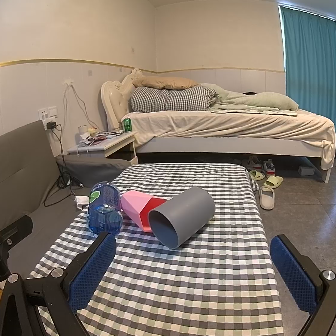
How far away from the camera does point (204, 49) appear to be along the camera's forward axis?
247.1 cm

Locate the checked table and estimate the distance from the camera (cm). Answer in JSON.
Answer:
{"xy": [182, 293], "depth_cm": 19.6}

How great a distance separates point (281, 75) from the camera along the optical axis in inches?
88.29

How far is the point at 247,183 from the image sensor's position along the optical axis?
0.449 m

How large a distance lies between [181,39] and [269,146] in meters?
2.354

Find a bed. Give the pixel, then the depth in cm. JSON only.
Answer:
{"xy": [224, 128], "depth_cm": 142.4}

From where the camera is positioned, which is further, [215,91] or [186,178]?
[215,91]

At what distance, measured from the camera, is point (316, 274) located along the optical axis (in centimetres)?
5.1

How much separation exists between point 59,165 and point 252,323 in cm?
120.8

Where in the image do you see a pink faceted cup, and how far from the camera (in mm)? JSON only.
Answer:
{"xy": [139, 208], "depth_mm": 300}

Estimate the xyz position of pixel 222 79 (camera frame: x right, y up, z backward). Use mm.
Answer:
(800, 1397, -2557)

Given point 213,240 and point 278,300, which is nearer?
point 278,300

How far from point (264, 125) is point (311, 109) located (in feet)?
6.292

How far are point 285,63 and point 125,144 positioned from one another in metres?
2.681

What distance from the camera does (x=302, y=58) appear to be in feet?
6.563

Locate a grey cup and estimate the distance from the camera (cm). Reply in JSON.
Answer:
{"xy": [182, 220], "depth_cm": 26.0}

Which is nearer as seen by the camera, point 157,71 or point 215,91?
point 215,91

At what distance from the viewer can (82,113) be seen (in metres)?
1.408

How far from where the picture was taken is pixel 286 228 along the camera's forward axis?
90.0 centimetres

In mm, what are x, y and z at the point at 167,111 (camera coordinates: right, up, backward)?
(-14, 501, -1609)

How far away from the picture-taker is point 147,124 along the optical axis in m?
1.611
